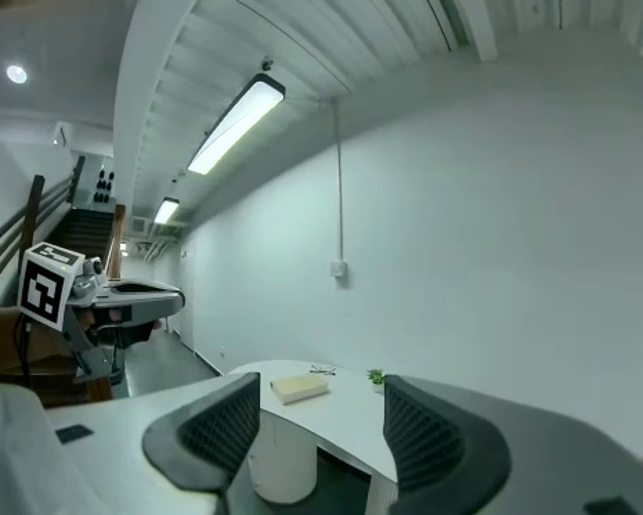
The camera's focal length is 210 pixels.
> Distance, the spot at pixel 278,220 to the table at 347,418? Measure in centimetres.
About 145.0 cm.
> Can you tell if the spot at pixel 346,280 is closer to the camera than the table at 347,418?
No
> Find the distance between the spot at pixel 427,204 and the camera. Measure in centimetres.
That's 93.3 cm.
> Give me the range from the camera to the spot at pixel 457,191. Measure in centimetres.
Somewhere near 84.6 cm.
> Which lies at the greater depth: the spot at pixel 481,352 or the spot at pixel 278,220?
The spot at pixel 278,220, I'd say.
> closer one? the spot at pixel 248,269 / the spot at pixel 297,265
The spot at pixel 297,265 is the nearer one.
